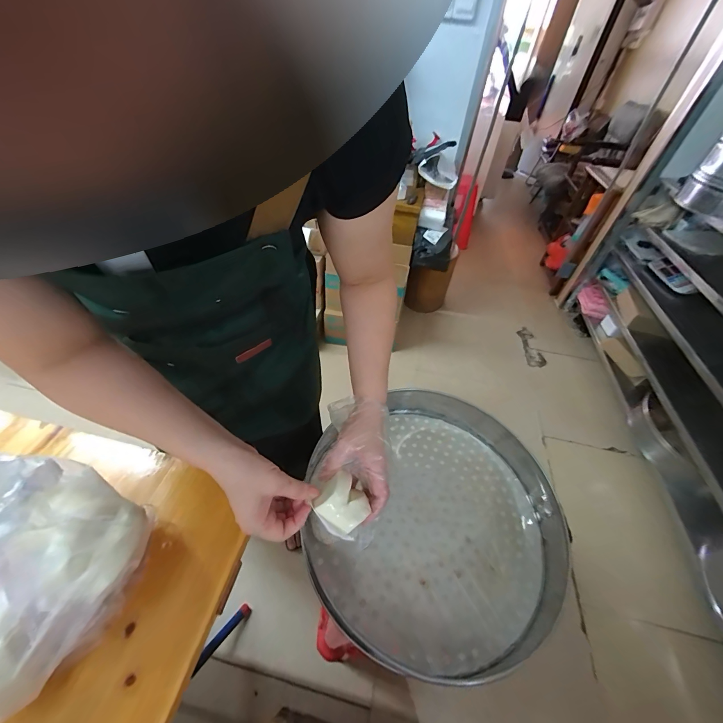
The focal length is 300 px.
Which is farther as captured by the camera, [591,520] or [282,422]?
[591,520]

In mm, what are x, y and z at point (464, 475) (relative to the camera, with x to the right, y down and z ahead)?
(246, 271, 721)

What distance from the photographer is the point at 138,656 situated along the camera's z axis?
0.964 feet

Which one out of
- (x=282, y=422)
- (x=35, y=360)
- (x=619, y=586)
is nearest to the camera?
(x=35, y=360)

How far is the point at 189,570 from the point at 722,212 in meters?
1.963

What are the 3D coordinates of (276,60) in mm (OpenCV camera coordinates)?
(-46, -164, 165)

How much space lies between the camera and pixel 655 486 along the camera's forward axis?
1.128 meters

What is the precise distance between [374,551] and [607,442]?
134.6 cm

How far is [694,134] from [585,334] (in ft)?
3.261

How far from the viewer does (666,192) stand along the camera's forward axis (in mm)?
1509

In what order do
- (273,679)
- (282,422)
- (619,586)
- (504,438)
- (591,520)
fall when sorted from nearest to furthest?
(282,422) → (504,438) → (273,679) → (619,586) → (591,520)

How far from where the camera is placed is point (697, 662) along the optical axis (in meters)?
0.841

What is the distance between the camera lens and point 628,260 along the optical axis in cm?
171.4

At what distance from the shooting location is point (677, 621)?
897 mm

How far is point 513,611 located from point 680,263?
160.2 centimetres

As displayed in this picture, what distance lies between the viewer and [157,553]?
0.355 meters

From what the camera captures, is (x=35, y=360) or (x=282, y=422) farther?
(x=282, y=422)

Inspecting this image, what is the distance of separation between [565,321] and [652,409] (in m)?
0.973

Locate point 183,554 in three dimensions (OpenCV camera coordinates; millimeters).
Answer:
(-207, 225, 354)

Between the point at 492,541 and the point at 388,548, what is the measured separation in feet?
0.701

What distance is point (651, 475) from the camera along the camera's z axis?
3.802 feet

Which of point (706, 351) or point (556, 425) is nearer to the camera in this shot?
point (706, 351)

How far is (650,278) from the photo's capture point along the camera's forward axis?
154.0 centimetres
